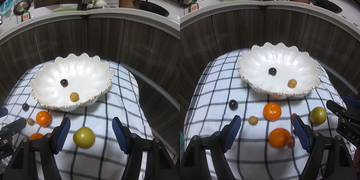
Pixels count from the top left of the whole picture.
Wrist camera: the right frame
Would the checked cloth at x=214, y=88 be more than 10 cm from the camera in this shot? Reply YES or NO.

YES

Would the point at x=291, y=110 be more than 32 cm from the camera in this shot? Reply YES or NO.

NO

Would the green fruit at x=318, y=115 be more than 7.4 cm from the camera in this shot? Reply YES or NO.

YES

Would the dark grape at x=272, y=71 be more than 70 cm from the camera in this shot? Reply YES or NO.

NO

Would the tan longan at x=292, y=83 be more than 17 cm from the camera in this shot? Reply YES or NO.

YES

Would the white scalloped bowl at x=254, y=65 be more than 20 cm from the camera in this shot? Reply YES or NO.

YES

